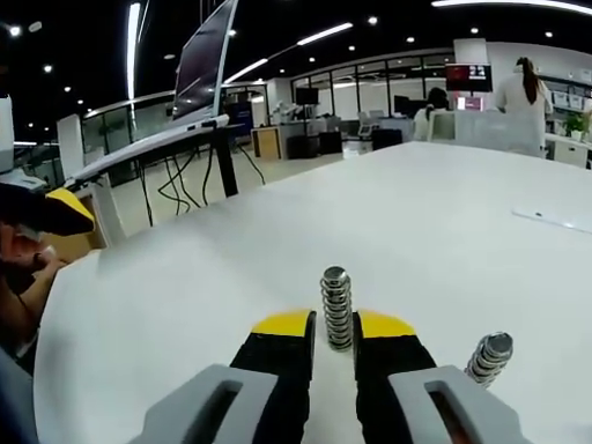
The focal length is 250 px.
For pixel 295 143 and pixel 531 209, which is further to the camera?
pixel 295 143

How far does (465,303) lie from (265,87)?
6.222m

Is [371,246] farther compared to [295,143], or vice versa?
[295,143]

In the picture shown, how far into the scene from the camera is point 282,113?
5006 mm

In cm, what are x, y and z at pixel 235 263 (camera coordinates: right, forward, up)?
(-6.4, 24.9, -4.3)

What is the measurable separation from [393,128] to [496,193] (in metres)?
4.404

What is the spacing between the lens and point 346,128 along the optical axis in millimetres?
5681

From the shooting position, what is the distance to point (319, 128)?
508.7cm

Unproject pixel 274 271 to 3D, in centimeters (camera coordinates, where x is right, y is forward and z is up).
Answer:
(-2.1, 22.8, -4.6)

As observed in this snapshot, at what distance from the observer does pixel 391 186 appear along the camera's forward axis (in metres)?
0.406

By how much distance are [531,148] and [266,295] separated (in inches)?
48.72

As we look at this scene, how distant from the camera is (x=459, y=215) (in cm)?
26.8

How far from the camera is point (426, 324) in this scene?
138 mm

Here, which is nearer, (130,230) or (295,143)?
(130,230)

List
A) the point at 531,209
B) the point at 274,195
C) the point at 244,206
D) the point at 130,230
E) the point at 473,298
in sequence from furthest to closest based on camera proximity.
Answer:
the point at 130,230 → the point at 274,195 → the point at 244,206 → the point at 531,209 → the point at 473,298

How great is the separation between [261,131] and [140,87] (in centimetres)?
352.8

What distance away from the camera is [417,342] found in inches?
2.89

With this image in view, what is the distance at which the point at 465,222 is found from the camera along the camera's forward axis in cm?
24.9

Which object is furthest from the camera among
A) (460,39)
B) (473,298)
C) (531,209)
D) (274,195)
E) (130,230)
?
(460,39)

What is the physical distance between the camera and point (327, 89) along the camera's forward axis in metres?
5.330

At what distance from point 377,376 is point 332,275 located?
2.47 inches

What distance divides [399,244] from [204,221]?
0.940ft

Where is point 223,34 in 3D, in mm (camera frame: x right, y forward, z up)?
(-131, 301, 300)
